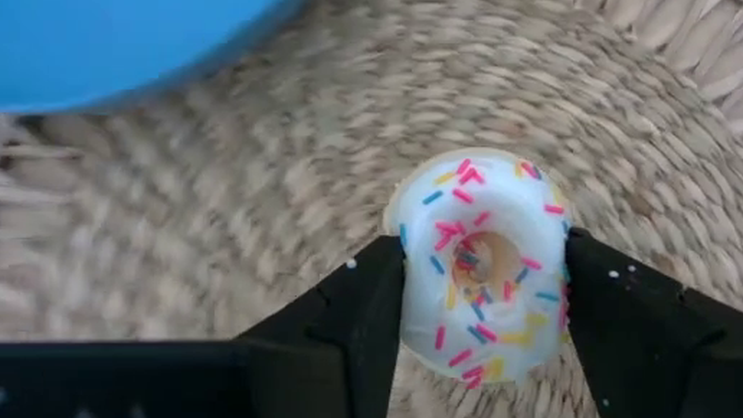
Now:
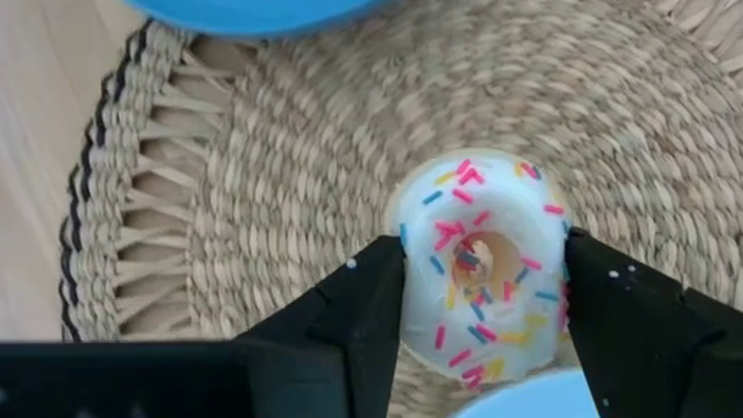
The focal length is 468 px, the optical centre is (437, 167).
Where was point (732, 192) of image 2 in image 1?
[733, 263]
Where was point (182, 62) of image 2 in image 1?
[12, 141]
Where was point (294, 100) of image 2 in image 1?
[154, 180]
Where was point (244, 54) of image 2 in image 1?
[91, 123]
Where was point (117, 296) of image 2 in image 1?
out of view
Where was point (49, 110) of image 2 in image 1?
out of view
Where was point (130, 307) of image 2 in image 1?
out of view
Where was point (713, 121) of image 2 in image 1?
[698, 168]
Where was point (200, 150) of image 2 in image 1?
[37, 256]
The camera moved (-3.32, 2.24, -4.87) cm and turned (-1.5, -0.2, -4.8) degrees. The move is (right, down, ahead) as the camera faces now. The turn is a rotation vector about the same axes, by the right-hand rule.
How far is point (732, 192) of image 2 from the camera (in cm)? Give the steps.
In image 1: (733, 263)
Lens distortion: small
Without the rotation = (733, 263) rotated by (1.5, 0.2, 4.8) degrees = (725, 275)
Parallax in y = 275 - 192 = 83 px
Pixels from centre = 275 - 167 = 108 px
Depth = (focal length × move down - pixels from centre × move ahead) / parallax = (468 × 2.24 - 108 × (-4.87)) / 83 = (1048.32 - (-525.96)) / 83 = 1574.28 / 83 = 19.0 cm
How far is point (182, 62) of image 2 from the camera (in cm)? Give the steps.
In image 1: (12, 141)
Lens distortion: small
Without the rotation = (12, 141) rotated by (1.5, 0.2, 4.8) degrees = (18, 93)
Parallax in x = 18 - 182 = -164 px
Pixels from centre = 18 - 437 = -419 px
Depth = (focal length × move right - pixels from centre × move ahead) / parallax = (468 × (-3.32) - (-419) × (-4.87)) / (-164) = (-1553.76 - 2040.53) / (-164) = -3594.29 / (-164) = 21.9 cm
